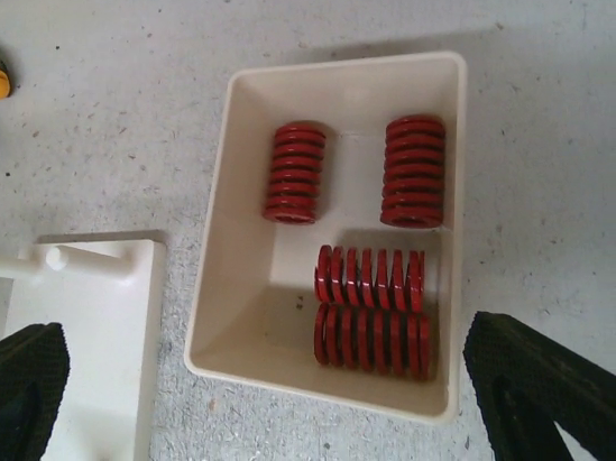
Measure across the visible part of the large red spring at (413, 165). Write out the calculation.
Physical size ≈ 5.6 cm
Opposite edges: (411, 226), (415, 115)
Size in pixels = √((415 - 411)² + (226 - 115)²) = 111 px
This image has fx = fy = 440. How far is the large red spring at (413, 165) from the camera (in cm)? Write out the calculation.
Distance = focal length × physical size / size in pixels = 440 × 5.6 / 111 = 22.2 cm
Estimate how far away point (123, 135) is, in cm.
32.9
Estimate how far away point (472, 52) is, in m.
0.248
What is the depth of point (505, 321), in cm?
8.2
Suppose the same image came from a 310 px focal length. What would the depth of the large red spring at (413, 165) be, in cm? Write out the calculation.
Distance = focal length × physical size / size in pixels = 310 × 5.6 / 111 = 15.6 cm
